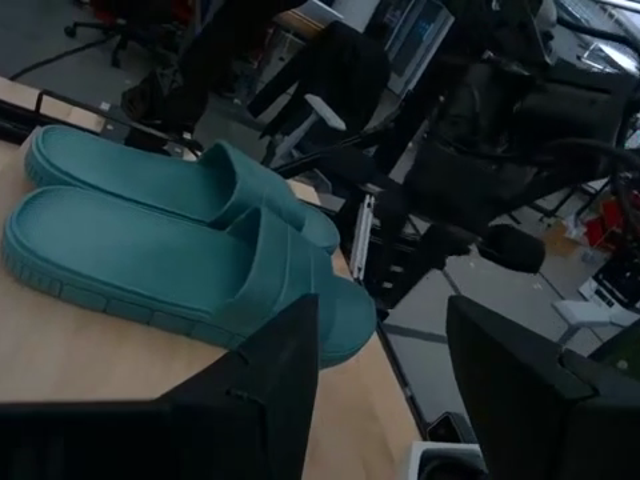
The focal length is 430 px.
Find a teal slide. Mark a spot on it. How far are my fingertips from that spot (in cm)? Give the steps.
Where the fingertips would meet: at (384, 319), depth ~ 11.0 cm
Teal slide: at (210, 188), depth ~ 36.8 cm
Forward = object depth - fingertip depth = 36.8 - 11.0 = 25.8 cm
Right of the fingertips ~ -12.5 cm
Down from the fingertips ~ -6.6 cm
Total distance = sqrt(forward**2 + right**2 + down**2) = sqrt(25.8**2 + (-12.5)**2 + (-6.6)**2) = 29.4 cm
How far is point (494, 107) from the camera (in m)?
0.33
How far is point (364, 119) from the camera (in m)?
2.20
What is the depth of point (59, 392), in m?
0.21
